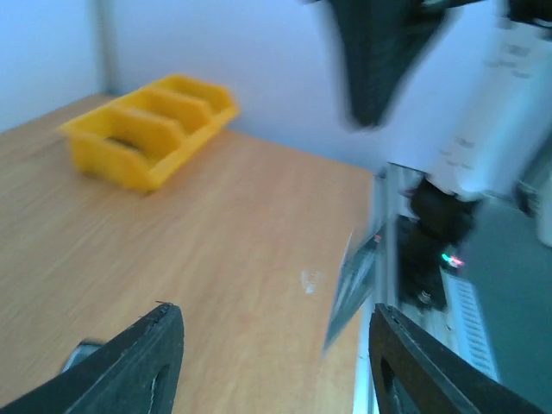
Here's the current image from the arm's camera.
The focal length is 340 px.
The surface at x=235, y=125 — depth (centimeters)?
84.7
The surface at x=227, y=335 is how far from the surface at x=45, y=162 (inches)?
17.7
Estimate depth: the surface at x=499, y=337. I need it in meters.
0.445
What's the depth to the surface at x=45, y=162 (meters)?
0.578
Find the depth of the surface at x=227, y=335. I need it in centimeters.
38.6
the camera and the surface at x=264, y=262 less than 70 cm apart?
Yes
